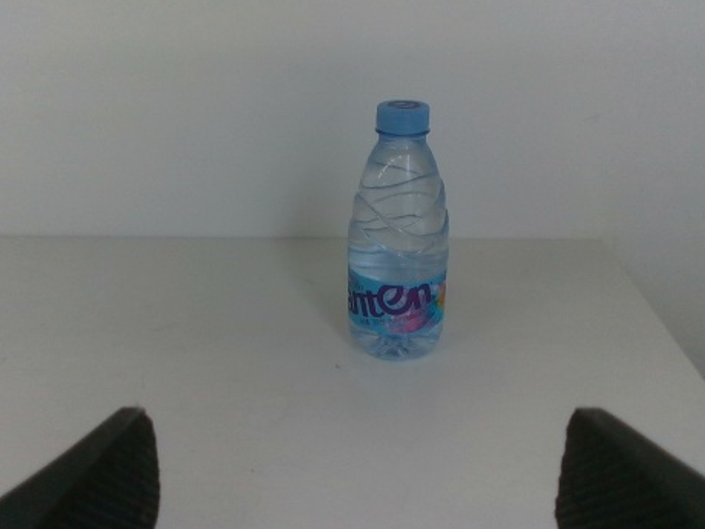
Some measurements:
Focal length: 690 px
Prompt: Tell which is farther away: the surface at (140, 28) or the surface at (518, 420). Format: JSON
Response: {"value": "surface at (140, 28)"}

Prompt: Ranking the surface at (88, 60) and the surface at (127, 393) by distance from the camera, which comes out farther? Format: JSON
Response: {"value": "surface at (88, 60)"}

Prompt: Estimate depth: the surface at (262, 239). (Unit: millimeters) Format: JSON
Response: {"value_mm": 651}

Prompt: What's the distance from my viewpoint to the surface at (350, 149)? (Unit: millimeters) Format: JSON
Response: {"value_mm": 613}

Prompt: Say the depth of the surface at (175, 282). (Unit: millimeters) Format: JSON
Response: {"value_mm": 566}

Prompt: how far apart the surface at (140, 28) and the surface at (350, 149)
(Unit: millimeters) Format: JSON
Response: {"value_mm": 201}

